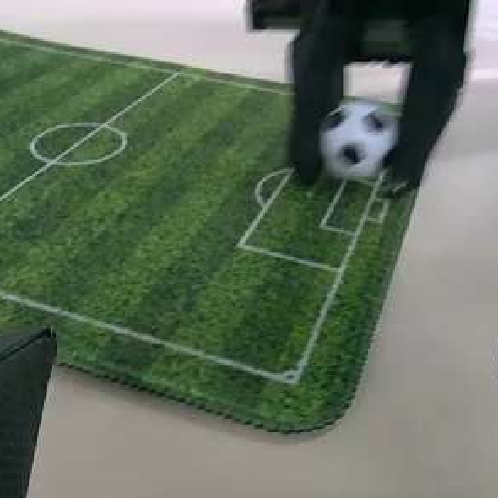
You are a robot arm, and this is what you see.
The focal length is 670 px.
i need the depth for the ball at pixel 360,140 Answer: 8.3 inches
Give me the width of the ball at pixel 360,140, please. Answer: 0.9 inches
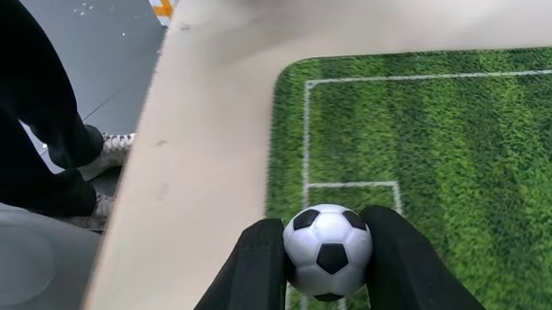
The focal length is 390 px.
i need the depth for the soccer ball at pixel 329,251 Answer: 3.2 inches
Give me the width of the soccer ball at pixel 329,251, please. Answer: 0.7 inches
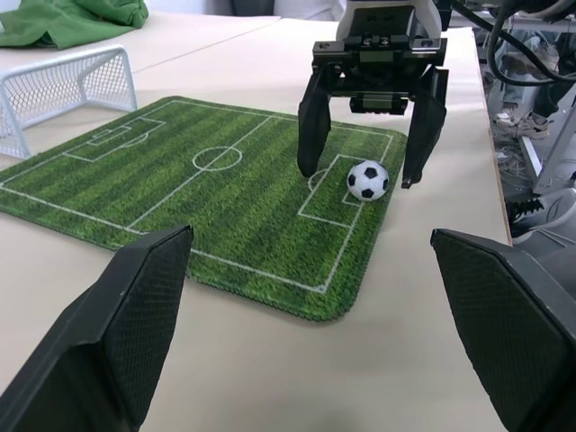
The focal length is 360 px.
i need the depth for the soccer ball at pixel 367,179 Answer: 7.5 inches
